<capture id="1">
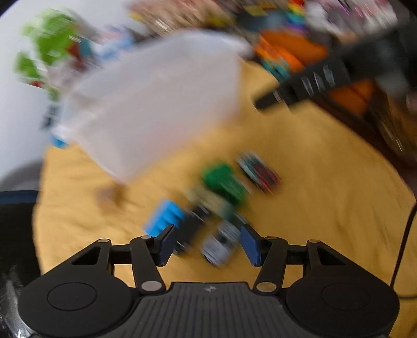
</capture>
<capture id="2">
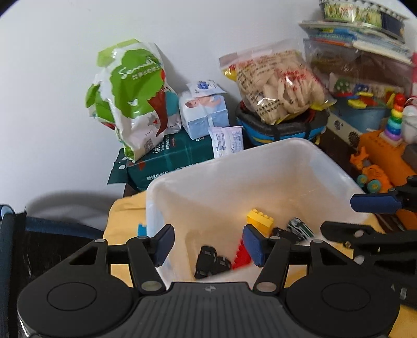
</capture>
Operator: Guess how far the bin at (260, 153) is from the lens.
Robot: 29.4 centimetres
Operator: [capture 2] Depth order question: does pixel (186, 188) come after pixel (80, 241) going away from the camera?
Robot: no
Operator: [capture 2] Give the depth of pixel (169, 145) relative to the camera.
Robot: 45.6 centimetres
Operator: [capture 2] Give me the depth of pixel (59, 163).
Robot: 56.4 centimetres
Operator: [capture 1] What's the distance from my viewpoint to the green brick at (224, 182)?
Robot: 22.6 centimetres
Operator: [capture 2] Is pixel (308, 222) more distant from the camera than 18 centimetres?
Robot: yes
